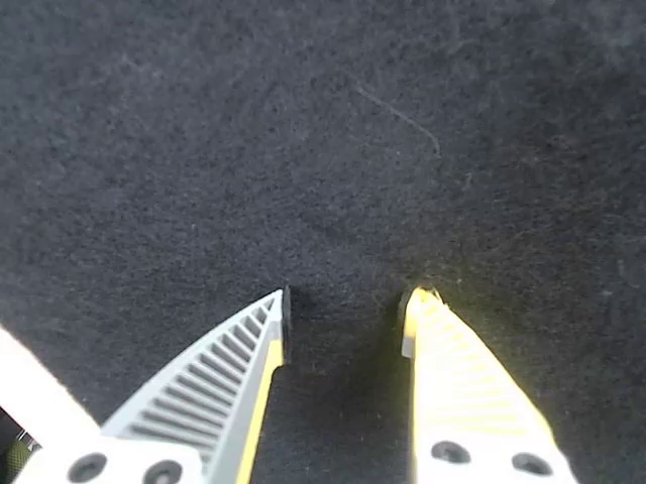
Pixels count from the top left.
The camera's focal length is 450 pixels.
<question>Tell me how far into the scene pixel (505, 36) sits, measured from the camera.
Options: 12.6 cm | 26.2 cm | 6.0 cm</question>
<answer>12.6 cm</answer>
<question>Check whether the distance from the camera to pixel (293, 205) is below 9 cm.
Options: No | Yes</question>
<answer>No</answer>
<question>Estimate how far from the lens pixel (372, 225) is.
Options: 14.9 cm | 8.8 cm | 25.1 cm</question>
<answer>14.9 cm</answer>
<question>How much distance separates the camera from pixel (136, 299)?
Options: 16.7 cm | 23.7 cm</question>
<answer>16.7 cm</answer>
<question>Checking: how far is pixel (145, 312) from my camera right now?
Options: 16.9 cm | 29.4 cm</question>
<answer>16.9 cm</answer>
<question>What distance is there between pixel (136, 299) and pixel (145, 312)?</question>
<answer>0.6 cm.</answer>
